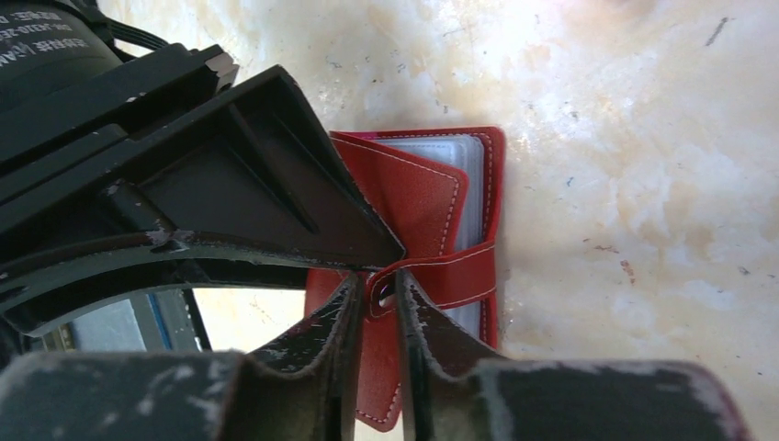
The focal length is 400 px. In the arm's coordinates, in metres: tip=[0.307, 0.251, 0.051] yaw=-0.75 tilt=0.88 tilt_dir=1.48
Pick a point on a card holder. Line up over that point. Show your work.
Card holder: pixel (412, 187)
Where the gripper would land: (429, 255)
Gap right in the image ≈ 0.005 m (measured in the arm's xy plane; from this camera angle, the point appears left of the landing spot)
Gap up in the image ≈ 0.033 m
Image right, in the arm's axes = (cos(yaw), sin(yaw)) = (cos(-0.75), sin(-0.75)) = (0.732, -0.682)
Image up, in the arm's axes = (-sin(yaw), cos(yaw)) = (0.682, 0.732)
Move = gap right × image right + gap up × image up = 0.005 × (0.732, -0.682) + 0.033 × (0.682, 0.732) = (0.026, 0.021) m
New position = tip + move = (0.307, 0.251) + (0.026, 0.021) = (0.333, 0.272) m
Distance to move = √(0.026² + 0.021²) = 0.033 m
Lined up already (within 0.02 m)? 0.033 ≥ 0.02, so no
